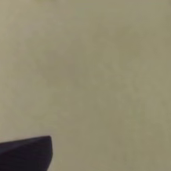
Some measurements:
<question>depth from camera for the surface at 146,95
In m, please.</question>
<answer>Maybe 0.445 m.</answer>
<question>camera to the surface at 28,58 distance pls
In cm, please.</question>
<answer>Roughly 38.8 cm.</answer>
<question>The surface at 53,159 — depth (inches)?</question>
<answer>Roughly 13.6 in from the viewpoint.</answer>
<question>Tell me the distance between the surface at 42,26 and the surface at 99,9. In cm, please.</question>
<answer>About 11.9 cm apart.</answer>
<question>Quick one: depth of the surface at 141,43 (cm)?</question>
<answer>48.7 cm.</answer>
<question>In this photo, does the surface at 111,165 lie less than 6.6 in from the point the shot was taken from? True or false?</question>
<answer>false</answer>
